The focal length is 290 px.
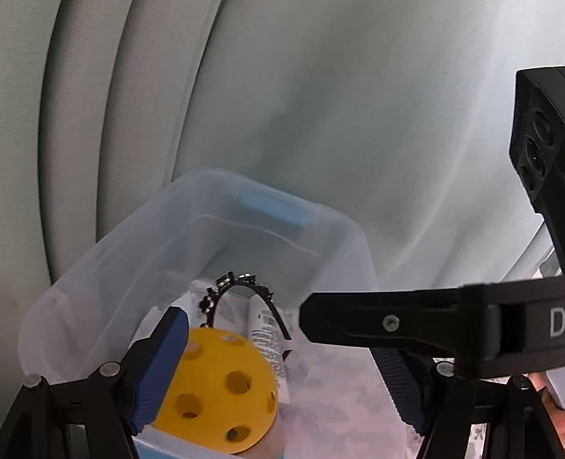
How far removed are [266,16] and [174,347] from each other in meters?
0.314

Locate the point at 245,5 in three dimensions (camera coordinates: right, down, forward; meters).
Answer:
(-0.037, -0.238, 0.238)

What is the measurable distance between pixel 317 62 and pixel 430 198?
0.723ft

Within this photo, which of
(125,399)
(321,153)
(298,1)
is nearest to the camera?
(125,399)

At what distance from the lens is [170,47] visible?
23.3 cm

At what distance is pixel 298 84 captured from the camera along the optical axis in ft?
0.984

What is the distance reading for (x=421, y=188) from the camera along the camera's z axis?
1.109 feet

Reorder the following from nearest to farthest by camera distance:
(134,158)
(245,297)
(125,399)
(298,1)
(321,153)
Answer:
(125,399) < (298,1) < (134,158) < (321,153) < (245,297)

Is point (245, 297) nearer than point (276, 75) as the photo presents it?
No

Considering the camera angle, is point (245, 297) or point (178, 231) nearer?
point (178, 231)

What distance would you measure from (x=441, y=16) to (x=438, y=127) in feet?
0.467

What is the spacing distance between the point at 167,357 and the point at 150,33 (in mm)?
296

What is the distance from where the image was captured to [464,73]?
25.9 centimetres

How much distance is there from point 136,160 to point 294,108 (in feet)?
0.636

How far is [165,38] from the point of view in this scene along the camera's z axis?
0.747 feet

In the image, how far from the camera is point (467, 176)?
1.053 ft

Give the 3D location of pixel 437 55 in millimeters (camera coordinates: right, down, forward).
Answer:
(181, -202, 256)

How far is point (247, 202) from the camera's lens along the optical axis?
1.260ft

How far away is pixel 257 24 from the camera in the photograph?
0.831 ft

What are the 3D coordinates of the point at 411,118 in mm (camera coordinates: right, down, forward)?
(152, -131, 299)

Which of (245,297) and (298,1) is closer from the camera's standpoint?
(298,1)

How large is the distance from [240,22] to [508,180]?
0.392 metres

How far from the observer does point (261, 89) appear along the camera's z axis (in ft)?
0.984
